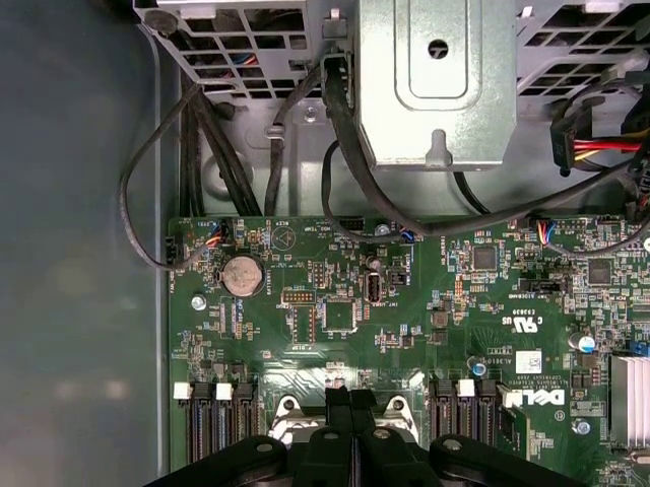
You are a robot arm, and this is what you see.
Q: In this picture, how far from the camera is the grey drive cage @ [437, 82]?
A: That's 123 millimeters.
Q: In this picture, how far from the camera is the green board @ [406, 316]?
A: That's 205 millimeters.
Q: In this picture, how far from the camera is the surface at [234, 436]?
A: That's 203 millimeters.
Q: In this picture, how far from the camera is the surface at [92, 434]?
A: That's 147 millimeters.
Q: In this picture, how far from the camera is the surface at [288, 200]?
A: That's 221 millimeters.
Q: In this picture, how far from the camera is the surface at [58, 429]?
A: That's 129 millimeters.
